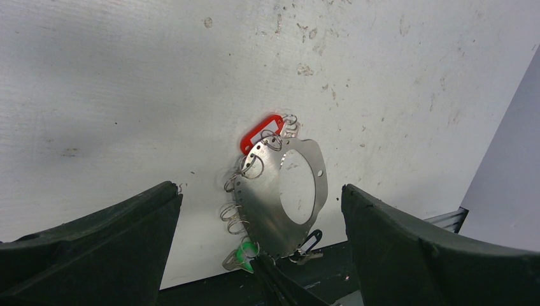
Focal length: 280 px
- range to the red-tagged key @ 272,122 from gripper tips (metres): 0.120
